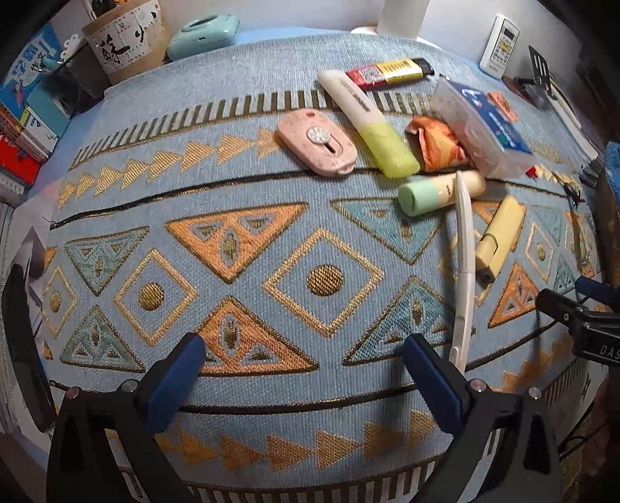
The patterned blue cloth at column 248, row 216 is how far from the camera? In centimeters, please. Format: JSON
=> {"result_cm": 12.8}
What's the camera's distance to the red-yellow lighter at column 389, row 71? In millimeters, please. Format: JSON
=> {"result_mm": 140}
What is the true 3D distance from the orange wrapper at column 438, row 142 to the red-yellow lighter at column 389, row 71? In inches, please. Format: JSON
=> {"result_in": 3.3}
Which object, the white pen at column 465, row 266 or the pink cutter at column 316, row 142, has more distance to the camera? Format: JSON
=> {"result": "pink cutter"}
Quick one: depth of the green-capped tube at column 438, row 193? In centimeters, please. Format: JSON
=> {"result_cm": 11.6}
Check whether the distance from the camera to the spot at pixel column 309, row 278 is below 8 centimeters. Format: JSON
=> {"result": false}
